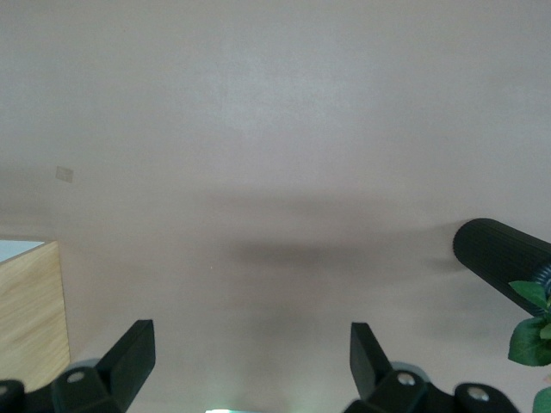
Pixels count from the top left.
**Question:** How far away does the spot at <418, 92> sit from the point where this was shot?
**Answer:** 53.9cm.

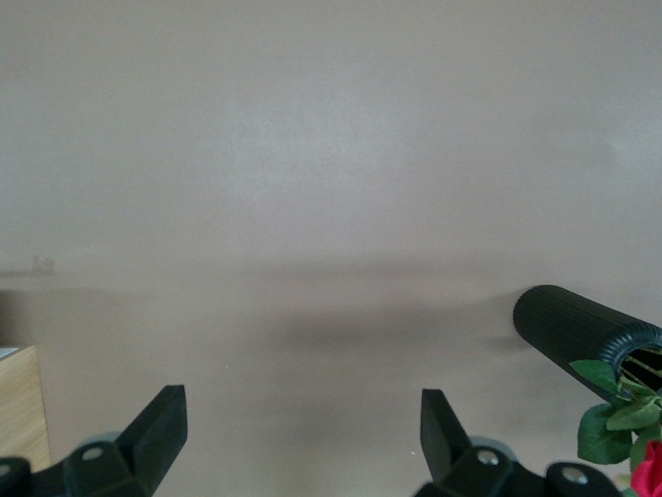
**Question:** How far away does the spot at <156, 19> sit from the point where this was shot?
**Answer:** 53.5cm.

